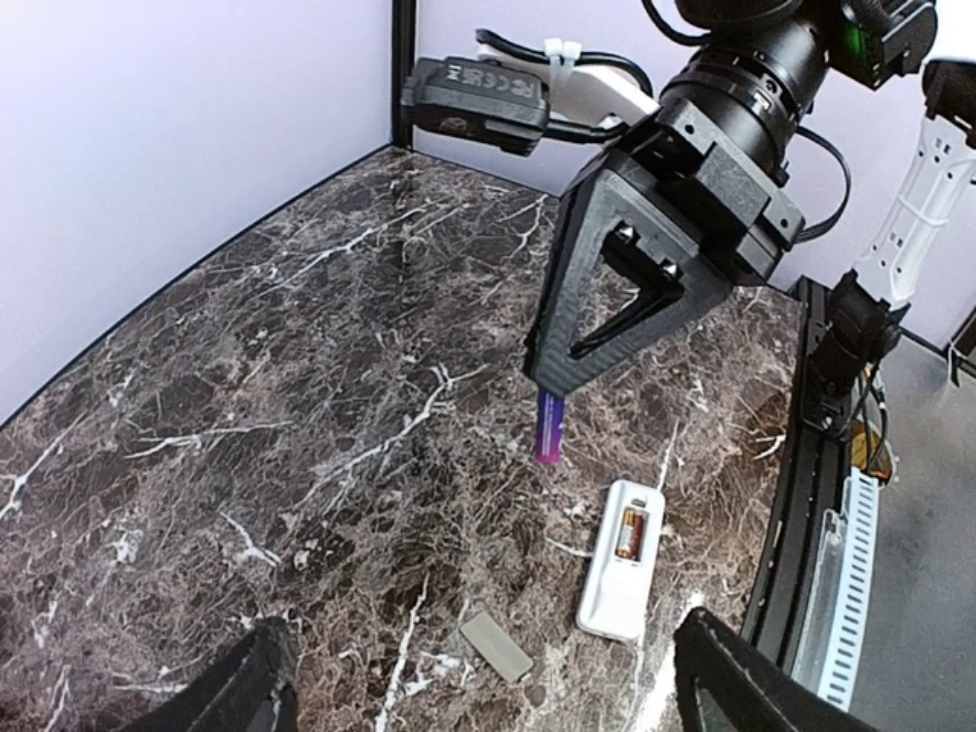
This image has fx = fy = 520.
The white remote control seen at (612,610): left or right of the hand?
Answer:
right
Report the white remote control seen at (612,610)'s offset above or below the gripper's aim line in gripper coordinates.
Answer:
21.0 centimetres down
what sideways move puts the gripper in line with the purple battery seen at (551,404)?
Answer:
2.6 centimetres to the right
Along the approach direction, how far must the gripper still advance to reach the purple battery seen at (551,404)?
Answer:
11.5 centimetres
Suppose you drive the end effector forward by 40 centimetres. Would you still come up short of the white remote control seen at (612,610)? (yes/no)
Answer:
no
